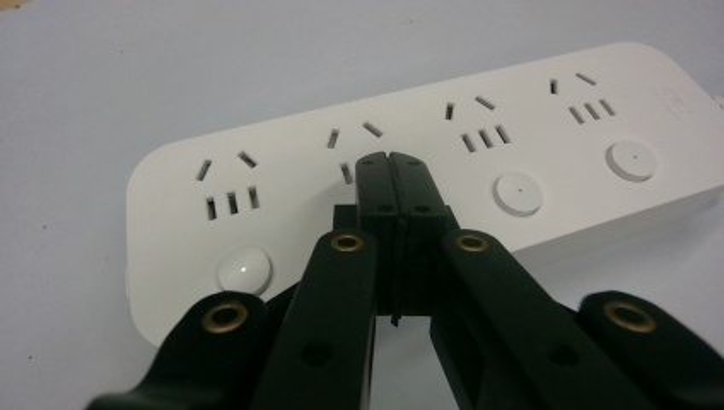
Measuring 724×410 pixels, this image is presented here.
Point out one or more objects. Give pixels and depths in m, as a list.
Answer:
- strip (547, 135): 0.125 m

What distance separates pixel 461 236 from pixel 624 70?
0.377 feet

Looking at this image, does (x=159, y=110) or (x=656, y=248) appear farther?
(x=159, y=110)

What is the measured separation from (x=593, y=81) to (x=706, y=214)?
7.1 cm

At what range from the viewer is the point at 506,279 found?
68mm

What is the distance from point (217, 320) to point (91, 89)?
0.557 ft

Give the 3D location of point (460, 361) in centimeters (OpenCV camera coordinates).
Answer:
(2.0, 3.1, 7.2)

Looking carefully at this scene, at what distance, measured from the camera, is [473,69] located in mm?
182

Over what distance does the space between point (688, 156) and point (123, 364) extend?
19.6cm

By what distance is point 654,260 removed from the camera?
13.6 centimetres

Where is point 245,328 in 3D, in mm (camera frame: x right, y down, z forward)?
(-19, 21, 61)

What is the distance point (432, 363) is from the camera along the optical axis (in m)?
0.12

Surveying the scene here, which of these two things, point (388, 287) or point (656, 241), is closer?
point (388, 287)

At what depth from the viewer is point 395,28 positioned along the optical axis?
0.20m

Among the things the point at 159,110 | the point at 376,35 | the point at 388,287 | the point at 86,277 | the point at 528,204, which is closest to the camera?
the point at 388,287

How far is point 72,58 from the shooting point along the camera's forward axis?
0.18m

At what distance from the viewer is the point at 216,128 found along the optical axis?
164 millimetres

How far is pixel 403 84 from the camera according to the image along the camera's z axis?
17.7cm
